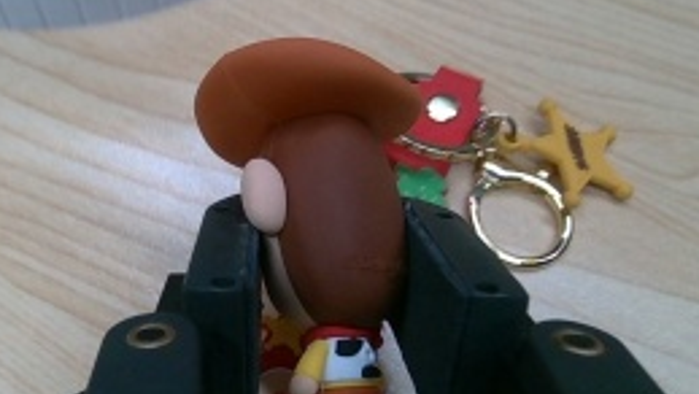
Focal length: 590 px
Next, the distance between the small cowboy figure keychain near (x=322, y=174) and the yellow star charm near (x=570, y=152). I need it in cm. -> 7.7 cm.
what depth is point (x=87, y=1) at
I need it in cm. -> 15.0 cm.
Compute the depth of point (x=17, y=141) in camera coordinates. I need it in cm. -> 13.4 cm.
